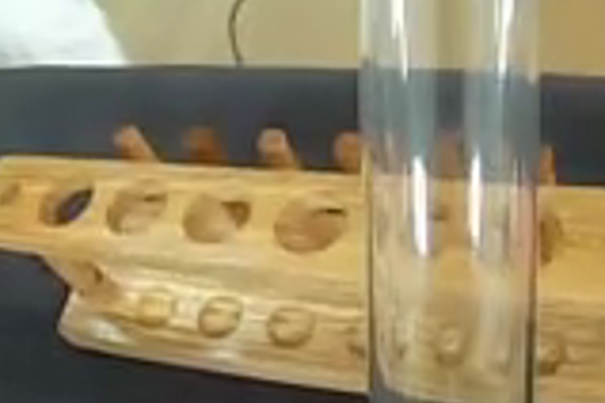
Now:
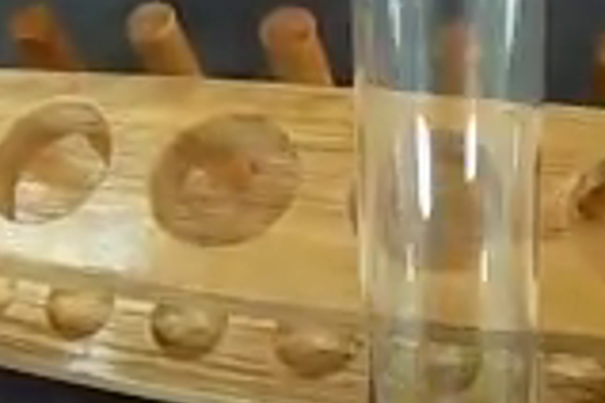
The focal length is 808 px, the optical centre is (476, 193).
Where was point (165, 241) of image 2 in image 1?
[282, 250]
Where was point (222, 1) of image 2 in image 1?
[317, 127]
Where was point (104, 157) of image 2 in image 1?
[249, 211]
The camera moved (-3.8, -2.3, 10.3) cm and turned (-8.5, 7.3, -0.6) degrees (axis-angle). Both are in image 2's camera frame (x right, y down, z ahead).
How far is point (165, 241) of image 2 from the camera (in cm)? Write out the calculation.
In image 1: (282, 250)
Lens distortion: too large to triangulate
Depth ≈ 10.6 cm
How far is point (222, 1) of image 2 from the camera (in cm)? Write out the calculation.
In image 1: (317, 127)
Lens distortion: too large to triangulate
Depth ≈ 23.3 cm
